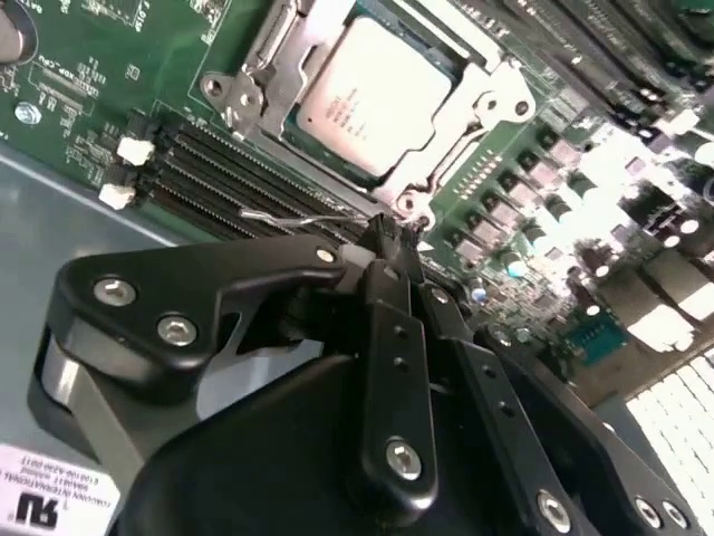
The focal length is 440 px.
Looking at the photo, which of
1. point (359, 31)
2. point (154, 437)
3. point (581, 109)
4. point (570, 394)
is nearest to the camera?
point (154, 437)

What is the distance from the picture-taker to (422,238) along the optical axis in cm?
18.9

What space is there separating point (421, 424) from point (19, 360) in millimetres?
111

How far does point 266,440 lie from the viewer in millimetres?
66

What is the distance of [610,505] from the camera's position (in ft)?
0.264

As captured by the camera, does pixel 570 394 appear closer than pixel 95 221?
Yes

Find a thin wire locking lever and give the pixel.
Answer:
(290, 222)

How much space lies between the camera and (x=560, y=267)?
0.198 metres

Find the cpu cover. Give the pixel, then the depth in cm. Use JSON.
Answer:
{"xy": [258, 79], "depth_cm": 14.8}

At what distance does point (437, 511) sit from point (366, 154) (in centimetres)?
12.2

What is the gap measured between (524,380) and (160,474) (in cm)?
8.5

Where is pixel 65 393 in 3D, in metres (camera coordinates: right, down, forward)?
(-0.049, 0.022, 0.074)

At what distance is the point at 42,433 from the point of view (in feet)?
0.355

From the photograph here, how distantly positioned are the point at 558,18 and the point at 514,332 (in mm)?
137

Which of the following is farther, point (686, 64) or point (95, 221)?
point (95, 221)

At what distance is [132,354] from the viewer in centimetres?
6.7

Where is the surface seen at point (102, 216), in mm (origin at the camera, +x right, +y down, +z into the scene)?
(-99, -19, 172)

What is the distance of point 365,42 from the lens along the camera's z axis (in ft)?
0.461

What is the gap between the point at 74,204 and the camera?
167 millimetres
